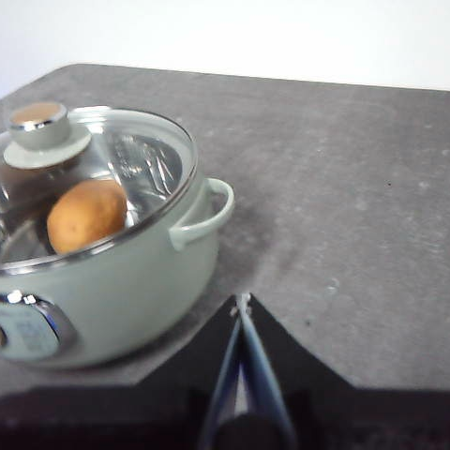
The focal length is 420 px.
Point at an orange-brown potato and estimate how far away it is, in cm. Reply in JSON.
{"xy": [89, 213], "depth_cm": 38.2}
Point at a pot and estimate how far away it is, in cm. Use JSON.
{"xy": [22, 302], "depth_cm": 29.1}
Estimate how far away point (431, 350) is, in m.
0.355
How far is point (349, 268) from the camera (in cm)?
43.2
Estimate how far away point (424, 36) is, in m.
0.669
